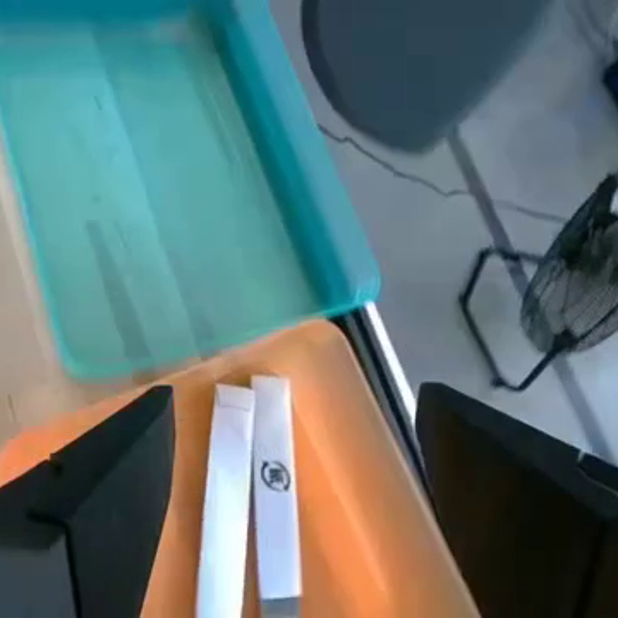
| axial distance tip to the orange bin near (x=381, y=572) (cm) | 16.6 |
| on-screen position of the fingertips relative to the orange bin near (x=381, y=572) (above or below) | above |
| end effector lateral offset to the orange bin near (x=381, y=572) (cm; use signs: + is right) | 6.8 |
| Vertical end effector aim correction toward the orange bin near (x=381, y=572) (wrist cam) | down |
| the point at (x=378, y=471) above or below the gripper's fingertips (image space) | below |
